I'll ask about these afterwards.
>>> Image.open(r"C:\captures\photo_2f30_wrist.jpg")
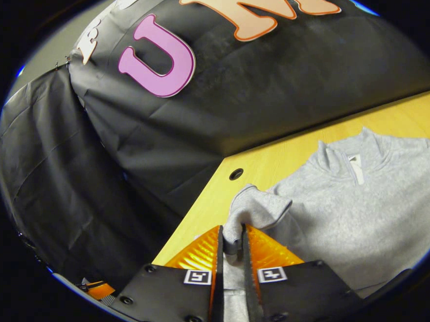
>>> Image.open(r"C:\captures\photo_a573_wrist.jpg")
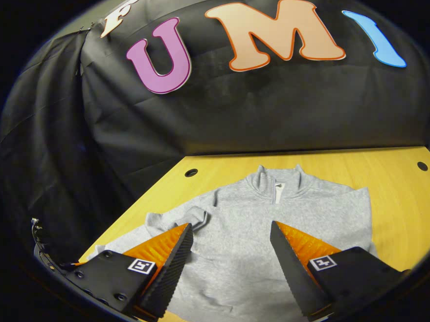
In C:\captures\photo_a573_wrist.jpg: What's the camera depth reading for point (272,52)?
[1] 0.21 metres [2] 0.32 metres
2
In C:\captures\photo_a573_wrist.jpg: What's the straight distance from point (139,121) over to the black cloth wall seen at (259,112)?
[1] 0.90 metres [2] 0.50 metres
2
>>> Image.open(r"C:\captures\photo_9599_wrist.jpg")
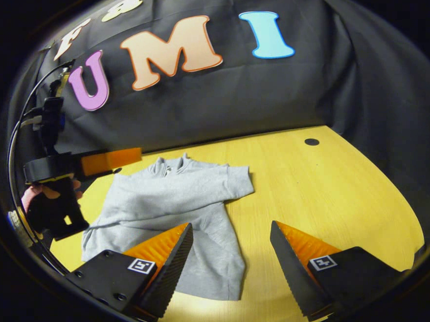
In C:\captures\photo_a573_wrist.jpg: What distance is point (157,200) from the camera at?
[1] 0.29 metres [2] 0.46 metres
2
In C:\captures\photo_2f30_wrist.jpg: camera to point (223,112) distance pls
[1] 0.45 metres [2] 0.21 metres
1
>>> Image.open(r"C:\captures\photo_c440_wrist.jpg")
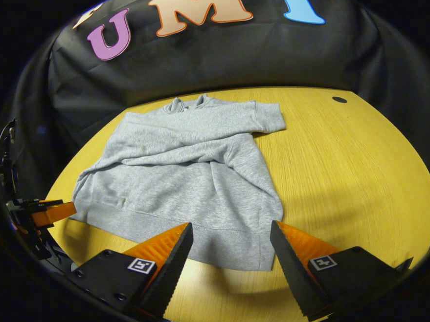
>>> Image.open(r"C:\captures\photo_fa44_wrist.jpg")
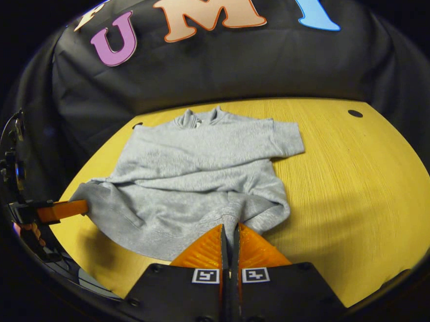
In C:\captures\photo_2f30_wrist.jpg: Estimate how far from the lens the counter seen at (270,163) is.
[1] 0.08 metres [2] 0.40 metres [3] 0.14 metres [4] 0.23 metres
2
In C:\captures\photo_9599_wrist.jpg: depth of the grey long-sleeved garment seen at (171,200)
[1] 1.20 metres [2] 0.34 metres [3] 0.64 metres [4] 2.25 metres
2
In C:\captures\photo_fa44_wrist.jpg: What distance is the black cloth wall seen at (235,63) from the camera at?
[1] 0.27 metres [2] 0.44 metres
2
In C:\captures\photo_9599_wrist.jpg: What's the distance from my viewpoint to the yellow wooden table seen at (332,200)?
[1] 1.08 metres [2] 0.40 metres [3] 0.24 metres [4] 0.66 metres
3
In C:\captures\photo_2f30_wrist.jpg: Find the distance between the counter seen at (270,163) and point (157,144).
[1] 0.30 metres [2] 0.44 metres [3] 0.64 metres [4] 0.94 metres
2
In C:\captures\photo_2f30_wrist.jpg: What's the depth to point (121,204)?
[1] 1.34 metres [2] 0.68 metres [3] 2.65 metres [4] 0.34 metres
2
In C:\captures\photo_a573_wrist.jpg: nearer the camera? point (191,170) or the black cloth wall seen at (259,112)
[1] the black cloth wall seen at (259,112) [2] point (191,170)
1
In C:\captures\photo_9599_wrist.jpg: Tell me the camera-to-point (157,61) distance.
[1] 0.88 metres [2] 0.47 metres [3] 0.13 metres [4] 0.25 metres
2
